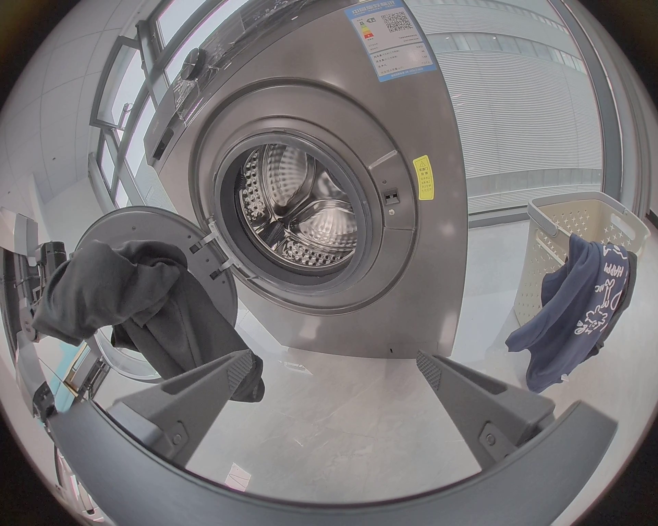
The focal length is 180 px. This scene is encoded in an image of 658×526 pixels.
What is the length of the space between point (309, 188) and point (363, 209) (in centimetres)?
35.8

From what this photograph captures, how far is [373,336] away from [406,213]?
31.4 cm

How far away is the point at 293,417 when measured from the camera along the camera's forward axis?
1.374 feet

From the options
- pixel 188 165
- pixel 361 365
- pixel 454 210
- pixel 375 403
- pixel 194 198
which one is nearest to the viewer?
pixel 454 210

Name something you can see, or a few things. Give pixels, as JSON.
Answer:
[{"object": "basket", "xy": [582, 211]}]

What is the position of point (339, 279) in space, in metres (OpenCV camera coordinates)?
(0.018, 0.032, 0.338)

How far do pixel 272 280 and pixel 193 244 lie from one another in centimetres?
19.8

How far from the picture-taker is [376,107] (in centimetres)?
15.5

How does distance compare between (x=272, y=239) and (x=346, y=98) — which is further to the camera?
(x=272, y=239)

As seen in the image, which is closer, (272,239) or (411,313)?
(411,313)

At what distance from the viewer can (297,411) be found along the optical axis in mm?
434

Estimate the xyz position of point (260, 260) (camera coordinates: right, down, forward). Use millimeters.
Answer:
(-169, -6, 422)

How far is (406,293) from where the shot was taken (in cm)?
30.3

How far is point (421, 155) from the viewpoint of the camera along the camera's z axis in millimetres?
172

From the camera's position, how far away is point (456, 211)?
0.196 meters

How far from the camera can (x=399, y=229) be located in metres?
0.243

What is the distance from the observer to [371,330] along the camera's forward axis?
402 mm

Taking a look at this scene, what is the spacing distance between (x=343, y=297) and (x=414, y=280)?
0.492 feet
